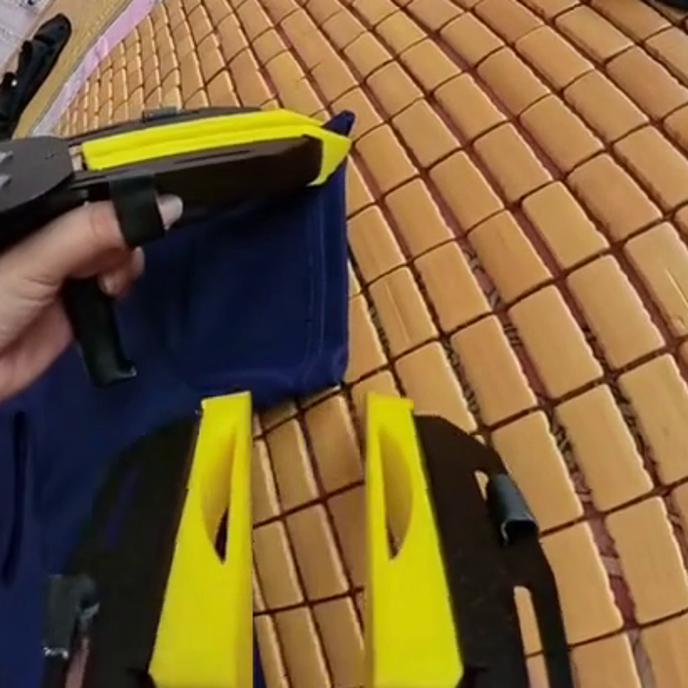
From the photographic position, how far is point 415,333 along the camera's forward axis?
17.9 cm

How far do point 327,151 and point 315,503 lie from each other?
0.148m

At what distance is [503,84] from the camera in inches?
7.39

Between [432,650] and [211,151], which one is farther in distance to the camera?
[211,151]

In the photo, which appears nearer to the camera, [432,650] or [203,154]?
[432,650]

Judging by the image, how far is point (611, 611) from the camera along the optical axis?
0.117 meters

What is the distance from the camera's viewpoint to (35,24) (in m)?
0.981

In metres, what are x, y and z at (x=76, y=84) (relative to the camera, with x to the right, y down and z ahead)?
(-0.357, -0.367, 0.529)

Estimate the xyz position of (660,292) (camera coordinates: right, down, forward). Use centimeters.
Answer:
(10.4, -1.9, 13.5)

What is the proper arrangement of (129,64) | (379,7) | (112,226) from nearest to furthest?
(112,226), (379,7), (129,64)

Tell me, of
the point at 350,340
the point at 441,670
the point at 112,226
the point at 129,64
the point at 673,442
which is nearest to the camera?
the point at 441,670

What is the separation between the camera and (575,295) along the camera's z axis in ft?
0.494

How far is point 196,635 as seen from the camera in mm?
58

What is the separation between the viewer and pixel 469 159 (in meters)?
0.188

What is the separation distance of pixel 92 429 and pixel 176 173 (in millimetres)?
208

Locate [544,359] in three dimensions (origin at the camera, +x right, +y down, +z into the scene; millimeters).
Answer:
(68, 4, 151)

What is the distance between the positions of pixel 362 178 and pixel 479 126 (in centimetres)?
5.8

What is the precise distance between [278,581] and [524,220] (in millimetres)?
176

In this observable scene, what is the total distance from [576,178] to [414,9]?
0.486ft

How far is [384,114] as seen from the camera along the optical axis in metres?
0.218

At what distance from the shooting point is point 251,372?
0.693ft

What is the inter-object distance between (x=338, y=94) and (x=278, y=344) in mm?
142

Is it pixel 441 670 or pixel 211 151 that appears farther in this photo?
pixel 211 151
